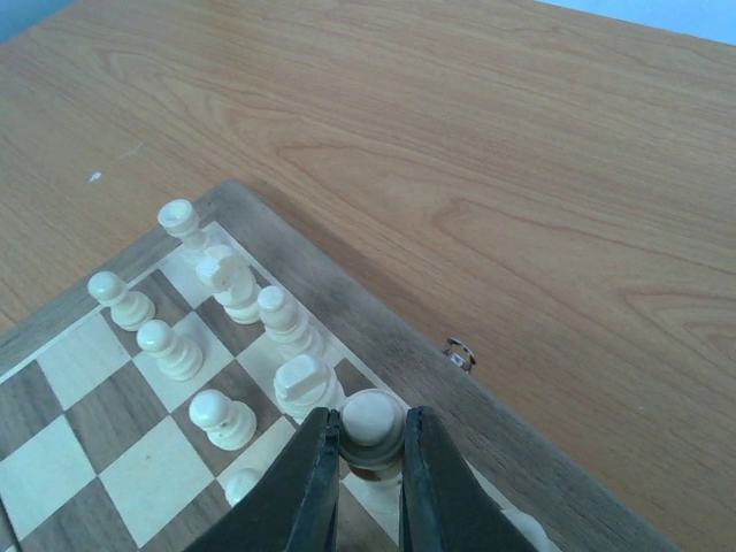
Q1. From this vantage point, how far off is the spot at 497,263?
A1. Estimated at 0.209 m.

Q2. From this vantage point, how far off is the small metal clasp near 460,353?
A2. Estimated at 0.174 m.

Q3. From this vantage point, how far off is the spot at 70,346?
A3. Estimated at 0.182 m.

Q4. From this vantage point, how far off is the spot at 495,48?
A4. Estimated at 0.295 m.

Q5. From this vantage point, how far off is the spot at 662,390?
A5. Estimated at 0.170 m.

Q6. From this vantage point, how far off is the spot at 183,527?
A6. Estimated at 0.142 m.

